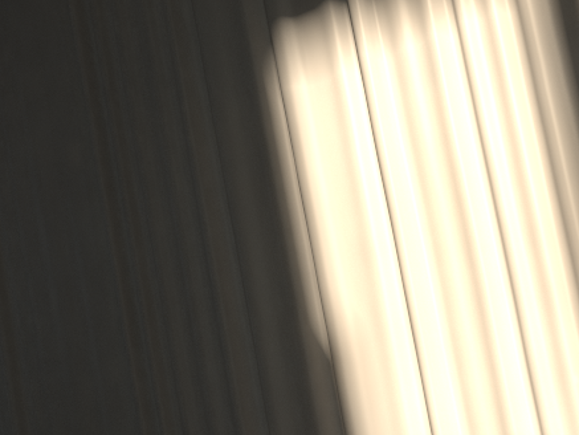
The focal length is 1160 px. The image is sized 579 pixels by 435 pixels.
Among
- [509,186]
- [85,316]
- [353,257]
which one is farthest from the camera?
[85,316]

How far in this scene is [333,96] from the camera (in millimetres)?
7524

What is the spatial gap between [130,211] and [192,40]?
4.02 feet

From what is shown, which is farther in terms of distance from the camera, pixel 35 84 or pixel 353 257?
pixel 35 84

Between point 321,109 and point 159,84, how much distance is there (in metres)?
1.27

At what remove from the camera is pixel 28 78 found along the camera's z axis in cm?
883

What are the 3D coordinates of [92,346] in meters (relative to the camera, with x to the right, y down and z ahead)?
(-1.40, 0.92, 8.28)

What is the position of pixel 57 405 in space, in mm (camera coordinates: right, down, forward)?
(-1676, 1348, 8361)

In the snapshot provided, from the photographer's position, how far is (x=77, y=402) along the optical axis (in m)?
8.25

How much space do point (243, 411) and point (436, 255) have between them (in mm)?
1648

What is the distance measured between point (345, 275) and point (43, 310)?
2493 mm

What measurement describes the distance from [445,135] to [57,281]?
3.10 metres

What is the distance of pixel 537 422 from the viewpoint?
21.6ft

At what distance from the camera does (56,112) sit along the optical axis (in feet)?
28.5

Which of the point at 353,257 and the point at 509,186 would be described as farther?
the point at 353,257

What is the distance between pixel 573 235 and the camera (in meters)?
6.54

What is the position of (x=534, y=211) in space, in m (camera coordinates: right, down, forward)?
(1.40, -0.03, 6.70)

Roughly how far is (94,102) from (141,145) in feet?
1.73

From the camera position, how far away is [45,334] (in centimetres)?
850

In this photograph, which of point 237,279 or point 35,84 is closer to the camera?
point 237,279

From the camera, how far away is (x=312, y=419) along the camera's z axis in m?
7.24

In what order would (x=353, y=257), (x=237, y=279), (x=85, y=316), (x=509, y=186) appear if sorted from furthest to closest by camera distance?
(x=85, y=316) > (x=237, y=279) > (x=353, y=257) > (x=509, y=186)

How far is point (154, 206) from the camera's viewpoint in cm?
812
